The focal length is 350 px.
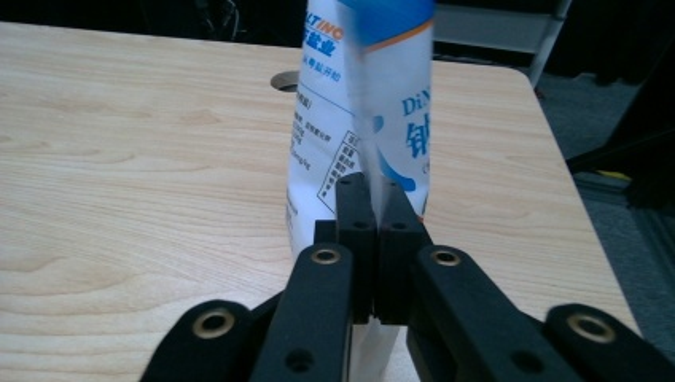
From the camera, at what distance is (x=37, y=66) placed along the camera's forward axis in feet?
1.28

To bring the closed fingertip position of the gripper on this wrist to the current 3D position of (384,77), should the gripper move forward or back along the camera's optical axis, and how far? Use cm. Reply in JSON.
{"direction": "back", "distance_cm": 2.3}

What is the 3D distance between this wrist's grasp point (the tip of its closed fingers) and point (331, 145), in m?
0.03

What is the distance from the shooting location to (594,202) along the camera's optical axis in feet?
3.58

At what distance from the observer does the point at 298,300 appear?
60 mm

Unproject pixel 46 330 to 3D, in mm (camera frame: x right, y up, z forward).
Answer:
(-147, -71, 175)

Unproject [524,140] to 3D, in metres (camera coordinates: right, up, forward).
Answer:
(0.160, 0.043, 0.294)

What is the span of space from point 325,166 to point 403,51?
50mm

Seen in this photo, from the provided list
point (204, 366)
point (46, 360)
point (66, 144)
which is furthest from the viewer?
point (66, 144)

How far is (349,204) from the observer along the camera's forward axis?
9.1 cm

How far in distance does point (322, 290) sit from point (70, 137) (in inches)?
12.93

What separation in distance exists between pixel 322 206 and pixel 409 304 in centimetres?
6.4

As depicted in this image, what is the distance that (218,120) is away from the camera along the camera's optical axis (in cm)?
31.3

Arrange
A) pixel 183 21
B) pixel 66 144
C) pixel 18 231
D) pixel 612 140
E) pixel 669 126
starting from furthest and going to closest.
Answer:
pixel 183 21 → pixel 612 140 → pixel 669 126 → pixel 66 144 → pixel 18 231

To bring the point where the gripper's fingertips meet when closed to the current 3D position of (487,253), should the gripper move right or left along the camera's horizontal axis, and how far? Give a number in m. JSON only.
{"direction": "right", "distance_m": 0.083}

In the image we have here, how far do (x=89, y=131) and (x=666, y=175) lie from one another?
1.35 meters

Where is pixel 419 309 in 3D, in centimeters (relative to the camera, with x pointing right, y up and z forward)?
(1.7, -2.5, 7.3)

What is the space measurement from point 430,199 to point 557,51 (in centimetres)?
165.4

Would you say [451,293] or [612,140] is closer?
[451,293]

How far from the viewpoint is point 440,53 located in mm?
1489

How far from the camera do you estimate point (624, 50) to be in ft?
4.71

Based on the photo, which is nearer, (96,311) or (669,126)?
(96,311)

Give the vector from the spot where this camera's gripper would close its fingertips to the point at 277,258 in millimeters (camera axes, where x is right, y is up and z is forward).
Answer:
(-44, -34, 95)

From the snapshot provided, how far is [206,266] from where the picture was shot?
0.666 ft

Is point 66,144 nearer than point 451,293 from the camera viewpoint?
No

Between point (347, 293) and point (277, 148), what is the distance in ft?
0.76

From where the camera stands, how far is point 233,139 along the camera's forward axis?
0.29m
